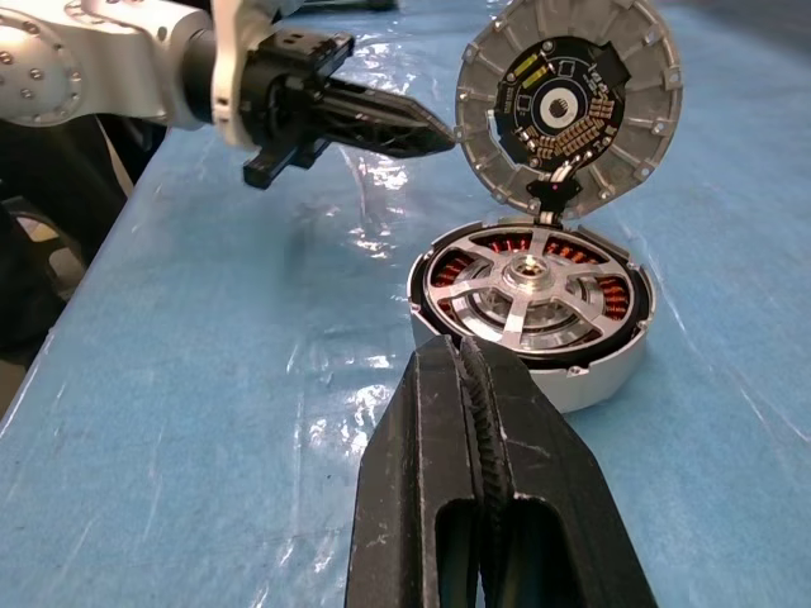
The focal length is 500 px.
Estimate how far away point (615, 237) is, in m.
0.263
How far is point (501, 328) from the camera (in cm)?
18.0
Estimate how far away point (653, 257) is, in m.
0.249
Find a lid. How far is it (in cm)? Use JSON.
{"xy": [570, 85], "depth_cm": 19.7}
